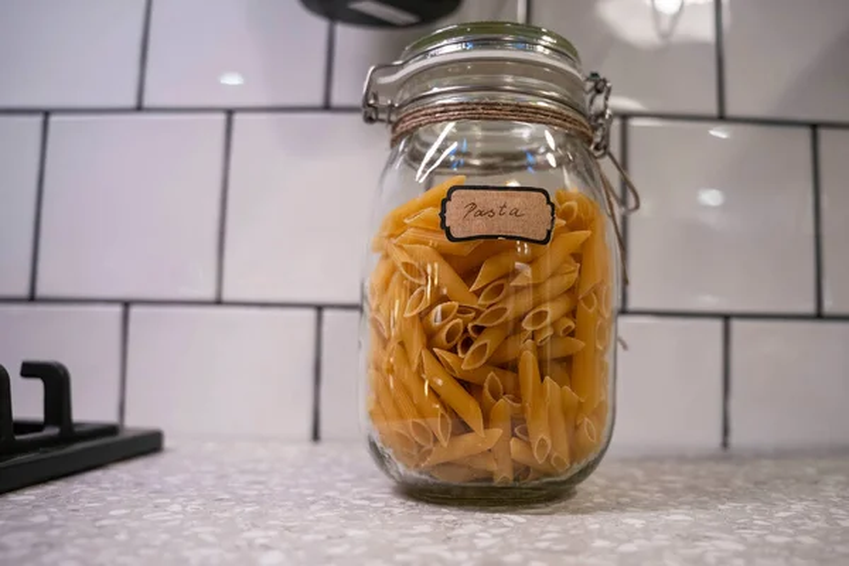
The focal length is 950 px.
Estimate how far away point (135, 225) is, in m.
0.571
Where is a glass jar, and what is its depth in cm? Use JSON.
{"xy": [488, 269], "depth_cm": 37.7}
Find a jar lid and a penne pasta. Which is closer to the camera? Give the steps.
Jar lid: pixel (478, 70), depth ~ 41.6 cm
Penne pasta: pixel (534, 406), depth ~ 37.2 cm
Compare the depths: 37.2 < 41.6
Answer: penne pasta
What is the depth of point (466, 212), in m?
0.377
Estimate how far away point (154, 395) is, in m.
0.562
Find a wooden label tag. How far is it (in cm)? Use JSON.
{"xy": [497, 214], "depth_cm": 37.7}
